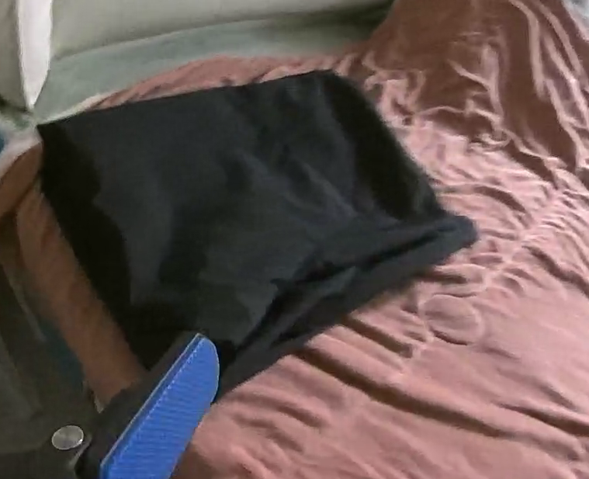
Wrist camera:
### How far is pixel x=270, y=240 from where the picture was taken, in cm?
Roughly 34.8 cm.

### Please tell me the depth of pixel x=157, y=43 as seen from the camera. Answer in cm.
Estimated at 65.4 cm.

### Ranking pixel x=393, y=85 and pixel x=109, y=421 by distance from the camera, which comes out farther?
Probably pixel x=393, y=85.

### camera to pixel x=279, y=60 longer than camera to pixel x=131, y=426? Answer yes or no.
Yes

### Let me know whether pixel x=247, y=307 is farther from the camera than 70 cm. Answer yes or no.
No

